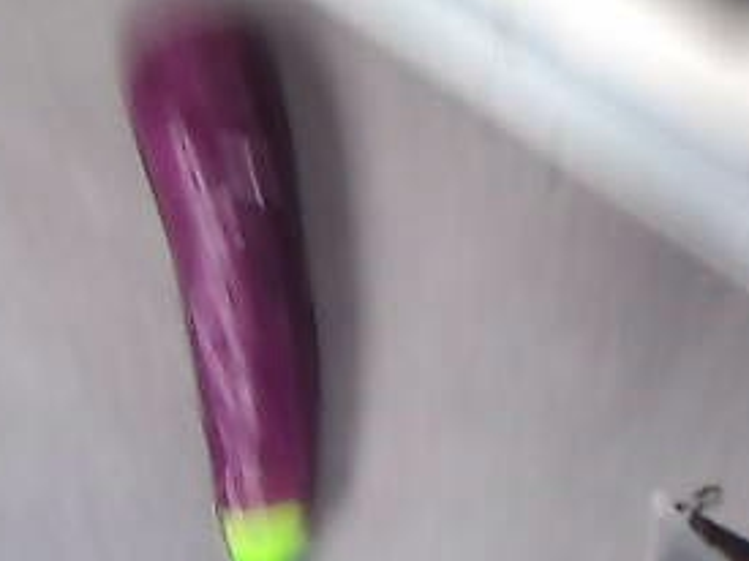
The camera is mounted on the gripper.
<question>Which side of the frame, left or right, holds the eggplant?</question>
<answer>left</answer>
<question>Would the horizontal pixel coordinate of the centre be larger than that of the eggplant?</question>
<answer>yes</answer>
